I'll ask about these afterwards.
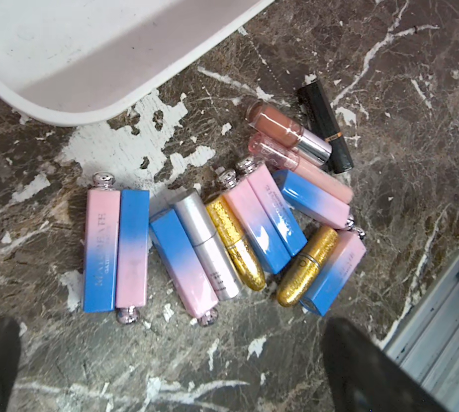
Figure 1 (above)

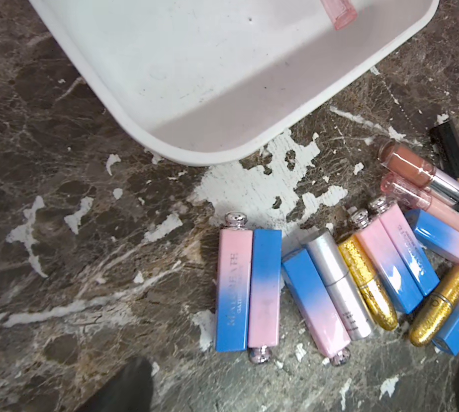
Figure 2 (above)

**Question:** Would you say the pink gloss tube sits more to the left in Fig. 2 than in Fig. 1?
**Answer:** no

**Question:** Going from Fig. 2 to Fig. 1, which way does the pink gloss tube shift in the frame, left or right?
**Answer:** left

